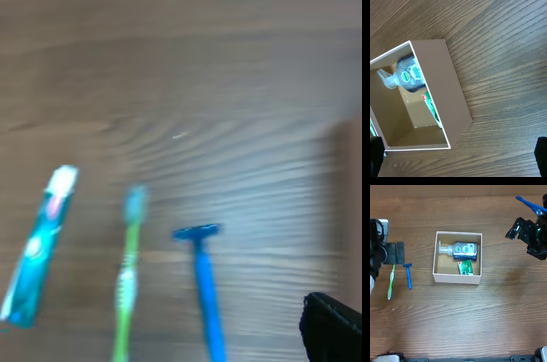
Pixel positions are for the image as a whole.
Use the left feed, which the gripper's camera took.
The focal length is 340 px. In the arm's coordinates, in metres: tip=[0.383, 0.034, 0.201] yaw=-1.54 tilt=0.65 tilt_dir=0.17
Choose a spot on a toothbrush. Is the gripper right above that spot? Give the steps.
Toothbrush: at (131, 256)
Spot straight below the gripper: (164, 267)
Gap right in the picture ≈ -0.030 m
Gap up in the picture ≈ 0.010 m
Picture right, in the arm's axes = (cos(yaw), sin(yaw)) = (cos(-1.54), sin(-1.54)) = (0.031, -1.000)
Picture up, in the arm's axes = (-sin(yaw), cos(yaw)) = (1.000, 0.031)
Move = gap right × picture right + gap up × picture up = -0.030 × (0.031, -1.000) + 0.010 × (1.000, 0.031) = (0.009, 0.030) m
Goal = tip + move = (0.383, 0.034) + (0.009, 0.030) = (0.392, 0.064) m
Length of the move = √(0.009² + 0.030²) = 0.031 m
Lined up (within 0.02 m)? 0.031 ≥ 0.02, so no
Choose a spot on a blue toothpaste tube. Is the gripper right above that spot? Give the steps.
Blue toothpaste tube: at (38, 247)
Spot straight below the gripper: (164, 267)
Gap right in the picture ≈ -0.112 m
Gap up in the picture ≈ 0.016 m
Picture right, in the arm's axes = (cos(yaw), sin(yaw)) = (cos(-1.54), sin(-1.54)) = (0.031, -1.000)
Picture up, in the arm's axes = (-sin(yaw), cos(yaw)) = (1.000, 0.031)
Move = gap right × picture right + gap up × picture up = -0.112 × (0.031, -1.000) + 0.016 × (1.000, 0.031) = (0.013, 0.112) m
Goal = tip + move = (0.383, 0.034) + (0.013, 0.112) = (0.396, 0.146) m
Length of the move = √(0.013² + 0.112²) = 0.113 m
Lined up (within 0.02 m)? 0.113 ≥ 0.02, so no
